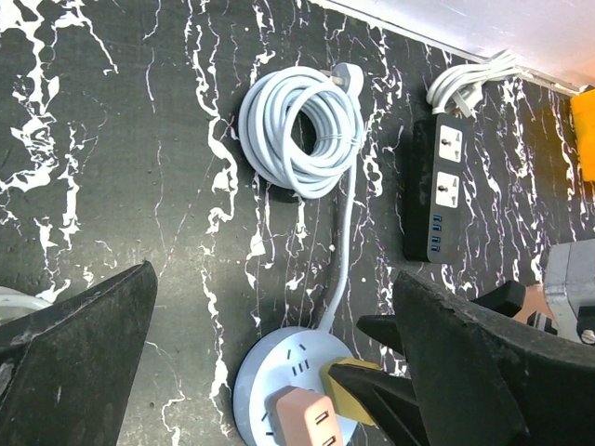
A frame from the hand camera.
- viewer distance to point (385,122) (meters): 0.452
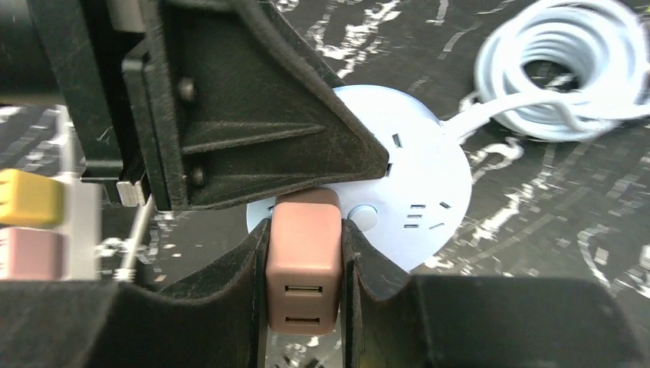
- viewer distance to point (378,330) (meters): 0.061
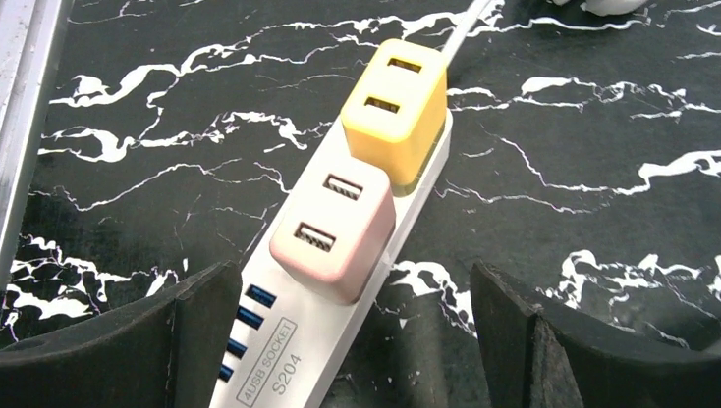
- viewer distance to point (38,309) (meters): 0.208
